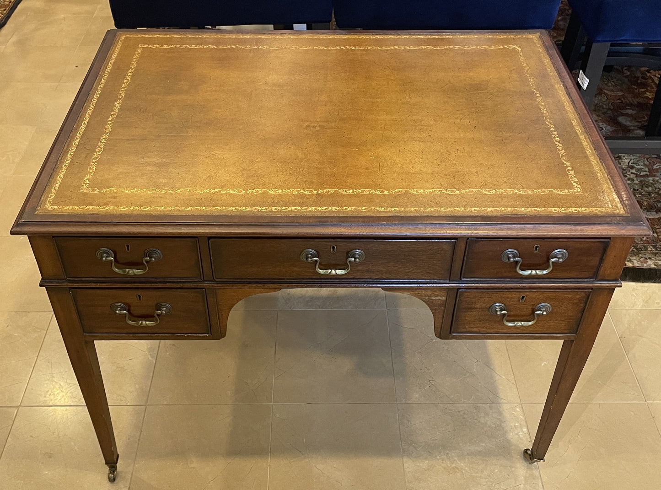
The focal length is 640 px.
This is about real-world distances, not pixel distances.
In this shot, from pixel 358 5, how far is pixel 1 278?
1.44 meters

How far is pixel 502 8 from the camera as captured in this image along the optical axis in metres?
2.05

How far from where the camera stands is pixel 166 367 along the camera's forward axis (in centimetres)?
182

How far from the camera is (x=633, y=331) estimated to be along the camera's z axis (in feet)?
6.34

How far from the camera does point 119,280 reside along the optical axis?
4.04 ft

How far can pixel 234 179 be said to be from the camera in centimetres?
122

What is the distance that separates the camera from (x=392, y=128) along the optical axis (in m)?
1.35

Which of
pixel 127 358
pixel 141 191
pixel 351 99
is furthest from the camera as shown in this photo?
pixel 127 358

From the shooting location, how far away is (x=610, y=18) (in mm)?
2027

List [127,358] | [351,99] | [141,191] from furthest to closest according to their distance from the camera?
[127,358], [351,99], [141,191]

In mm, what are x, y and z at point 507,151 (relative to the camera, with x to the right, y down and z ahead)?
(357, -188, 1295)

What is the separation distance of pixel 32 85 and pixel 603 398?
8.68 feet

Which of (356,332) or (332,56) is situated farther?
(356,332)

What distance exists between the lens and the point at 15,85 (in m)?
2.90

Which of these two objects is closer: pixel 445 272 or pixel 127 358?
pixel 445 272

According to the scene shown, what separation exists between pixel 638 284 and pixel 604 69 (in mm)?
1329

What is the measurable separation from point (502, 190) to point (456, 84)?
15.3 inches

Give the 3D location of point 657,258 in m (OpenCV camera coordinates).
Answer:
(1.09, 0.04, 2.13)

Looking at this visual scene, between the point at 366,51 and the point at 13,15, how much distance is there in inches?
106

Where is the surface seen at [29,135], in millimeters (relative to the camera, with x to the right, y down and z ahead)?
(-1227, -445, 2611)

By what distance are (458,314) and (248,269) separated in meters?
0.43

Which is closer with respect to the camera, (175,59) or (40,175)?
(40,175)

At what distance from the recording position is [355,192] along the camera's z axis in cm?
119
